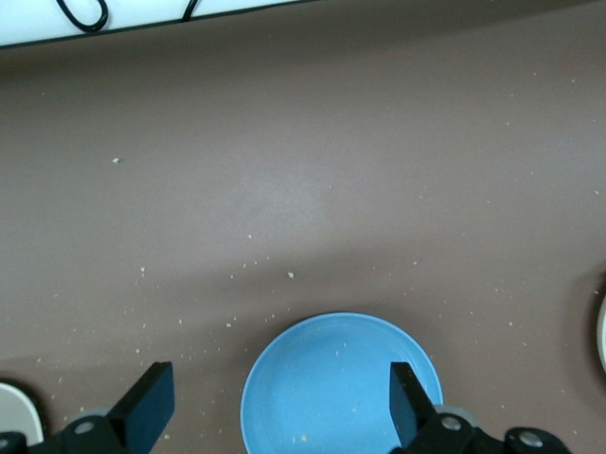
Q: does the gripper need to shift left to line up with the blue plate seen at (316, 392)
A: nope
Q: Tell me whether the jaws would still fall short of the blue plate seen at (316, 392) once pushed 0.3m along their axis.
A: nope
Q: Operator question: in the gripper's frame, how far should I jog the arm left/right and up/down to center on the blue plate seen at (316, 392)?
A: right 0.020m, then down 0.121m
